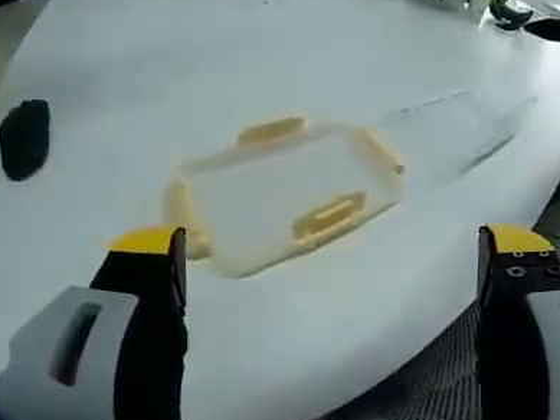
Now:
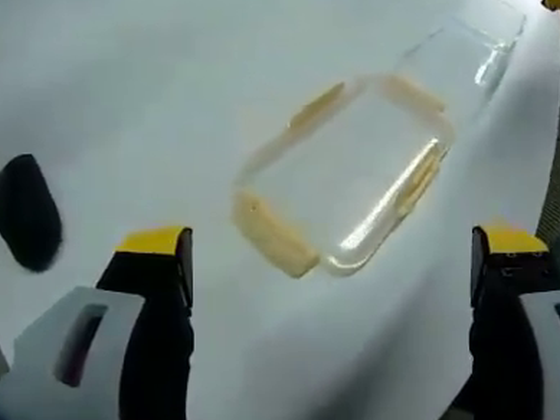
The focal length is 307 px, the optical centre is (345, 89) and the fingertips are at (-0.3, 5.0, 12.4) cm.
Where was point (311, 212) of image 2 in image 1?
[225, 216]
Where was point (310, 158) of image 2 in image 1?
[247, 175]
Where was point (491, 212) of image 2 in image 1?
[407, 272]
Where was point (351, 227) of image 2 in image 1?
[250, 240]
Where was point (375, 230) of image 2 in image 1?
[269, 250]
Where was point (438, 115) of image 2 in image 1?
[392, 174]
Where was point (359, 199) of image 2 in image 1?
[271, 220]
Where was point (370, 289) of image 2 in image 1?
[255, 300]
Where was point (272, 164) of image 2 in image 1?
[214, 170]
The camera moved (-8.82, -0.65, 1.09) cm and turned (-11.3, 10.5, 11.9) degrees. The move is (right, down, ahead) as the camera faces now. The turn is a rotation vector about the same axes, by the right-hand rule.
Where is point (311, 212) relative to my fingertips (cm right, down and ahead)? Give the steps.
Same point in image 1: (225, 216)
Lens distortion: too large to triangulate
Estimated depth: about 19.6 cm
Right of the camera: about -2.3 cm
Down from the camera: about 8.4 cm
From the fingertips = (right, down, depth) - fingertips = (-2.3, 8.4, 19.6) - (-0.3, 5.0, 12.4) = (-2.0, 3.4, 7.2) cm
Is that point where the fingertips would close? no
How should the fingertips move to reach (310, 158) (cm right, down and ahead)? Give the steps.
Same point in image 1: (247, 175)
Lens distortion: small
With the camera's turn undone = (247, 175) rotated by (11.3, -10.5, -11.9) degrees = (201, 141)
Shift in x = 201 - 310 = -109 px
Pixels from centre = 201 - 345 = -144 px
Depth = (focal length * move right - pixels from centre * move ahead) / shift = (307 * (-8.82) - (-144) * 1.09) / (-109) = (-2707.74 - (-156.96)) / (-109) = -2550.78 / (-109) = 23.4 cm
Right of the camera: about -2.7 cm
Down from the camera: about 5.5 cm
From the fingertips = (right, down, depth) - fingertips = (-2.7, 5.5, 23.4) - (-0.3, 5.0, 12.4) = (-2.4, 0.5, 11.0) cm
Is that point where the fingertips would close? no
